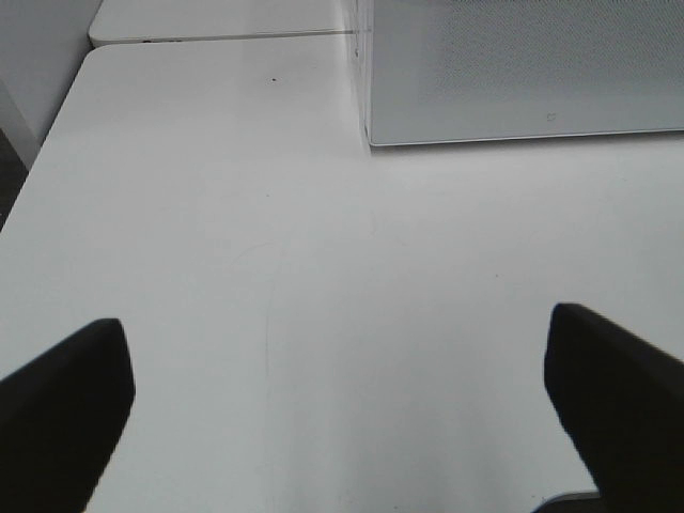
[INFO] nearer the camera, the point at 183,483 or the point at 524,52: the point at 183,483
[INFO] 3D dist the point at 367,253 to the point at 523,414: 17.5 cm
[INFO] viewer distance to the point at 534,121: 52.0 cm
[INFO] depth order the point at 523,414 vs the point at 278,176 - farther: the point at 278,176
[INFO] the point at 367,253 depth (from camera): 45.9 cm
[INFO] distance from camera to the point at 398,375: 38.4 cm
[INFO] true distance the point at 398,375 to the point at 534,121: 29.3 cm
